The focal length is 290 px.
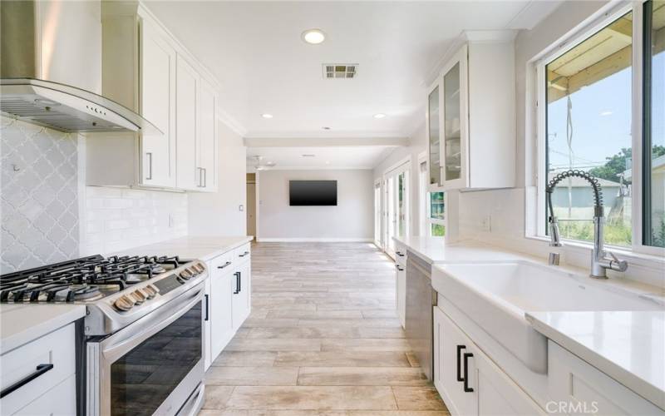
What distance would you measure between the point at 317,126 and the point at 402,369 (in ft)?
11.5

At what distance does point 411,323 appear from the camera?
2.27 metres

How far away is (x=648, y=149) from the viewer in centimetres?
125

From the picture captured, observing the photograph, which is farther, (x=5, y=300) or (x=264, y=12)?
(x=264, y=12)

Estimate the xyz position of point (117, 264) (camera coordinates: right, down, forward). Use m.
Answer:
(-1.15, 0.31, 1.53)

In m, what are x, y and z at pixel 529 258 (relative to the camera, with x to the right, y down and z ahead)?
(1.21, 0.31, 1.76)

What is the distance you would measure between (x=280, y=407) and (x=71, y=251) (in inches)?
61.0

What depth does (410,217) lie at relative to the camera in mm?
5023

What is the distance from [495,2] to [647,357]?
76.9 inches

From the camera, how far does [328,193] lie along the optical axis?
939cm

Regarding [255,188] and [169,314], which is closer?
[169,314]

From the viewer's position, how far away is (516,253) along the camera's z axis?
1938 mm

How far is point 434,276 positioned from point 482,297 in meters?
0.56

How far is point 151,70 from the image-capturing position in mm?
1841

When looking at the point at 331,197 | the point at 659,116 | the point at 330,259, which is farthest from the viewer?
the point at 331,197

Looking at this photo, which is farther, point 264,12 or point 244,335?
point 244,335

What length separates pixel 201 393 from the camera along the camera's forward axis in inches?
68.2

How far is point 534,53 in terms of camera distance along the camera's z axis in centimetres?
188

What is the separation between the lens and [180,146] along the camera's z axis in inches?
86.5

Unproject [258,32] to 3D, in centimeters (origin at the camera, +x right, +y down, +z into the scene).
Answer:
(-52, -125, 204)

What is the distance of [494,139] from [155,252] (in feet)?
8.37

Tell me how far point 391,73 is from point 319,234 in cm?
726

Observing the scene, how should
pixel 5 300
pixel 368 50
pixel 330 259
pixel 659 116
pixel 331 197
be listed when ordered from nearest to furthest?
pixel 5 300, pixel 659 116, pixel 368 50, pixel 330 259, pixel 331 197
